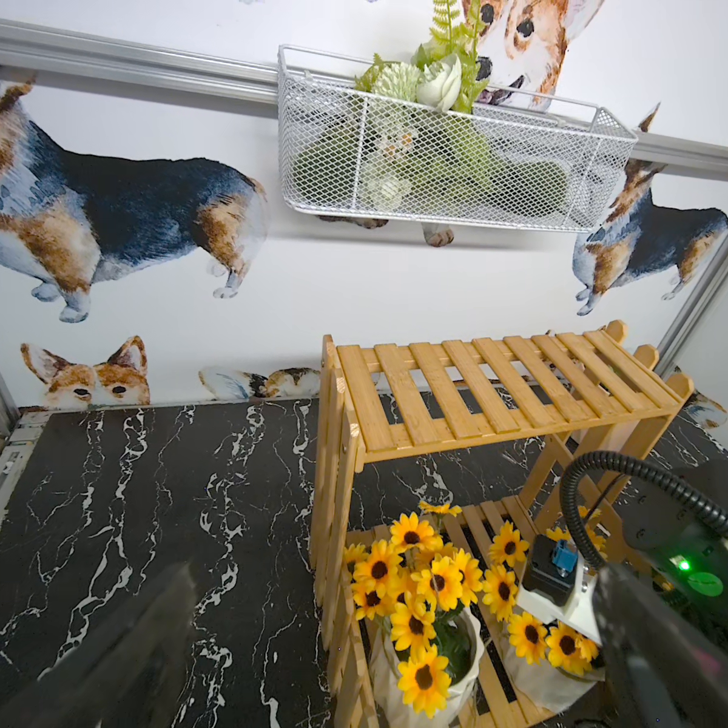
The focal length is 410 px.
Measured at the fingertips, my distance to the sunflower pot located at (540, 684) is 0.37 m.
